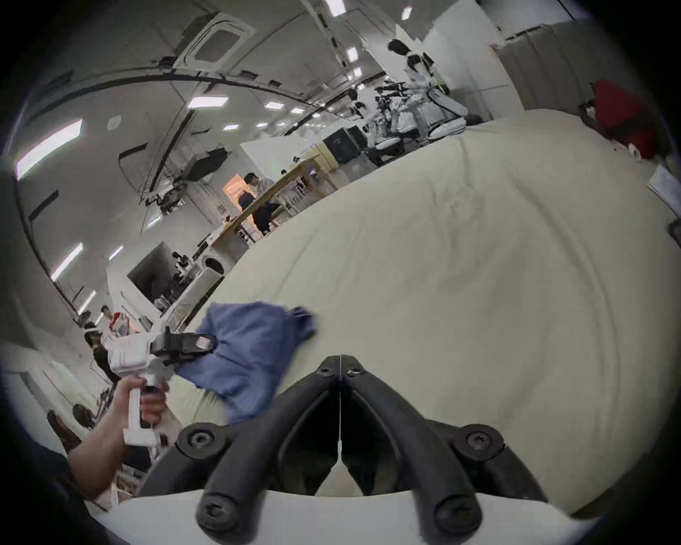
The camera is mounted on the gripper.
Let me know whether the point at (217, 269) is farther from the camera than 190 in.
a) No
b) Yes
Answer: a) No
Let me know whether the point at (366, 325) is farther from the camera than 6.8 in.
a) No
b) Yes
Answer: b) Yes
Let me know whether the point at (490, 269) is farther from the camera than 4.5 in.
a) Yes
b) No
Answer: a) Yes
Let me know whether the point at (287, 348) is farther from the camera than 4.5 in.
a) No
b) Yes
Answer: b) Yes
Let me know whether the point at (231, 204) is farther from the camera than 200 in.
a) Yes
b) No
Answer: a) Yes
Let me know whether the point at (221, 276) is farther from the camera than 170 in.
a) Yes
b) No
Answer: b) No
